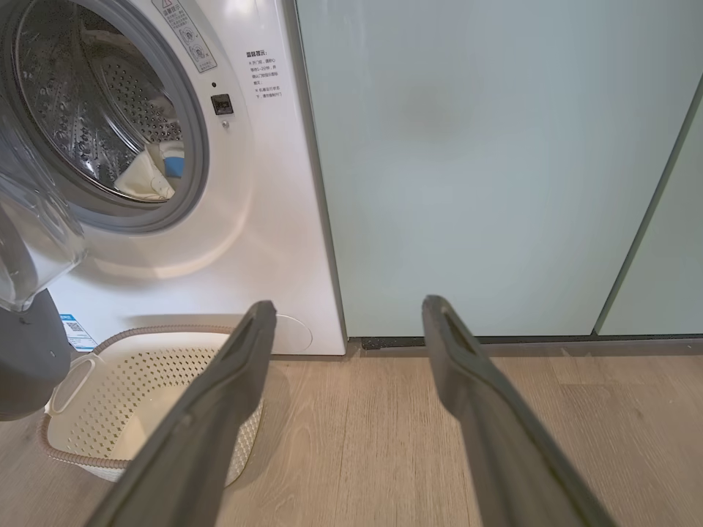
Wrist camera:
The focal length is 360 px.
Depth comparison between the spot at pixel (400, 48) and the spot at pixel (113, 448): which is farther? Use a full sentence. From the camera's viewpoint, the farther of the spot at pixel (400, 48) and the spot at pixel (113, 448) is the spot at pixel (113, 448).
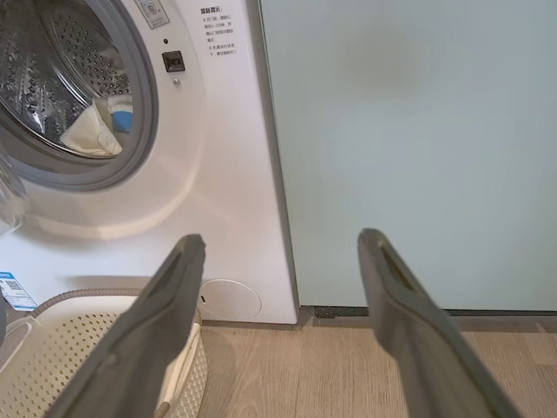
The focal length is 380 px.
Depth comparison between the spot at pixel (178, 116) and the spot at pixel (239, 291): which is farther? Use a full sentence. From the camera's viewpoint, the farther of the spot at pixel (178, 116) and the spot at pixel (239, 291) is the spot at pixel (239, 291).
